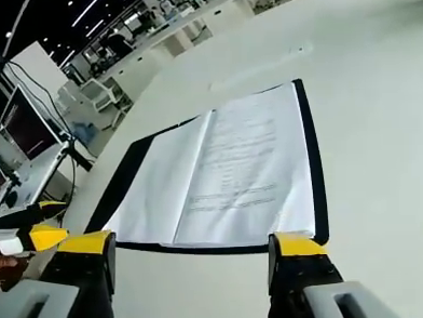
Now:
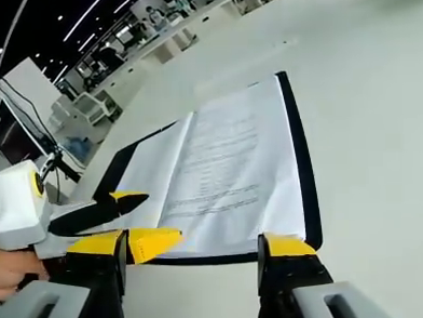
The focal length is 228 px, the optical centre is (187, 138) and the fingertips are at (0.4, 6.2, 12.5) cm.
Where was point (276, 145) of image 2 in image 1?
[293, 149]
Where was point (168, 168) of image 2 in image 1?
[189, 164]
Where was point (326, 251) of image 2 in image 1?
[332, 244]
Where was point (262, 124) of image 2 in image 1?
[280, 129]
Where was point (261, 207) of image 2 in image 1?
[278, 205]
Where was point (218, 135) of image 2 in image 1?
[238, 136]
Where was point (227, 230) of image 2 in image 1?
[248, 225]
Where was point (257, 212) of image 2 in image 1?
[275, 210]
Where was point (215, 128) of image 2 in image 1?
[235, 128]
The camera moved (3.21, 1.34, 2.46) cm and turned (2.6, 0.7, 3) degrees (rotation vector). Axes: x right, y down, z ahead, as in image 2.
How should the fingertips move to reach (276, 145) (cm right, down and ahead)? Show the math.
In image 1: (293, 149)
Lens distortion: too large to triangulate
Depth ≈ 25.8 cm
Right of the camera ≈ 10.7 cm
Down from the camera ≈ 0.9 cm
From the fingertips = (right, down, depth) - fingertips = (10.7, 0.9, 25.8) - (0.4, 6.2, 12.5) = (10.3, -5.3, 13.3) cm
Between the fingers? no
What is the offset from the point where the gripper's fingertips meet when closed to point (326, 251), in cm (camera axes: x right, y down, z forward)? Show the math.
In image 1: (332, 244)
Lens distortion: too large to triangulate
Depth ≈ 14.4 cm
Right of the camera ≈ 11.3 cm
Down from the camera ≈ 9.2 cm
From the fingertips = (right, down, depth) - fingertips = (11.3, 9.2, 14.4) - (0.4, 6.2, 12.5) = (10.9, 3.0, 1.9) cm
Between the fingers? no
